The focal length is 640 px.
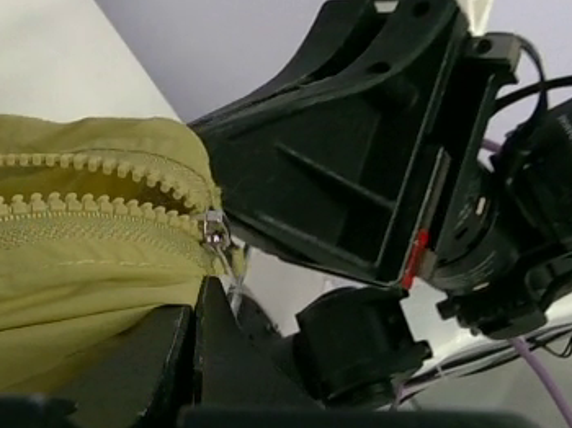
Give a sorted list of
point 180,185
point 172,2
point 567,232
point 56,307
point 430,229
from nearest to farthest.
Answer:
1. point 56,307
2. point 180,185
3. point 430,229
4. point 567,232
5. point 172,2

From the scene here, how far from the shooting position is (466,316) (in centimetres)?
33.5

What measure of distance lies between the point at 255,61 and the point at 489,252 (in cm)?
45.1

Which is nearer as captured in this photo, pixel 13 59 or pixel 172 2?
pixel 13 59

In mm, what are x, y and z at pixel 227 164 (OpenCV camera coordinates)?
(-17, -14, 181)

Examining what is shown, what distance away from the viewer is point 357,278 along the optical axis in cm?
21.3

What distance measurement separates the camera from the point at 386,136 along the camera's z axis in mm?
211

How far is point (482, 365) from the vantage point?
2.635 feet

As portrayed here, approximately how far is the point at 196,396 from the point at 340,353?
395 millimetres

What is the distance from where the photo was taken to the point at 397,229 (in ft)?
0.69

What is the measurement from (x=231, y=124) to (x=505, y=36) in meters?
0.11

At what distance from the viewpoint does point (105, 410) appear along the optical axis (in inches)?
2.84

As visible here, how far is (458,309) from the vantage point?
336 millimetres

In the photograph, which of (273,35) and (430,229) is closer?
(430,229)

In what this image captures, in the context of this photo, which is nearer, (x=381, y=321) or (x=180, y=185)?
(x=180, y=185)

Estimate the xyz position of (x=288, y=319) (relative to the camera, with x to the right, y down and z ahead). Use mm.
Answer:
(2, 113, 691)

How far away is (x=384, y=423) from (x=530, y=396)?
105.1 cm

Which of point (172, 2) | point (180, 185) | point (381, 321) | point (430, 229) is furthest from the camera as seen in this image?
point (172, 2)

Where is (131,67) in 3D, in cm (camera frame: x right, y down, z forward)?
(-15.9, -15.0, 64.5)

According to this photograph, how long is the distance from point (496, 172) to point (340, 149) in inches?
4.39

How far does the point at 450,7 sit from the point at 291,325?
19.97 inches

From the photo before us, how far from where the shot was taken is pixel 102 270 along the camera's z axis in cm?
12.6

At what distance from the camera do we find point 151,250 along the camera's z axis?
0.14m
